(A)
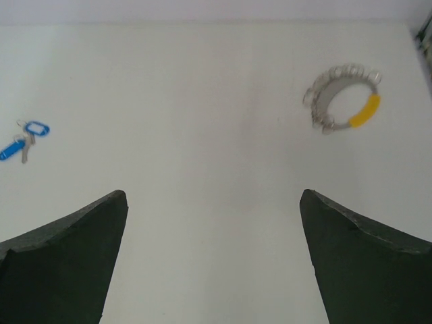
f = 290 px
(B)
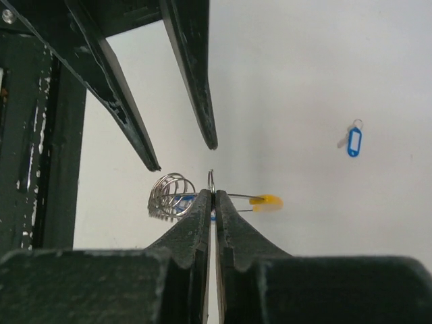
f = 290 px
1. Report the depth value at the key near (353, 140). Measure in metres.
0.462
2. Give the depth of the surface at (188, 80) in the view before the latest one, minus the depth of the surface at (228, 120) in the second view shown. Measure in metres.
0.132
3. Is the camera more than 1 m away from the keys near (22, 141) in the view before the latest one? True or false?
False.
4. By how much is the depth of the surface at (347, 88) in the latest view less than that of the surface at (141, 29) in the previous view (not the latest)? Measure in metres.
0.149
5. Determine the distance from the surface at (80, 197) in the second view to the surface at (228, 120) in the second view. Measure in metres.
0.210
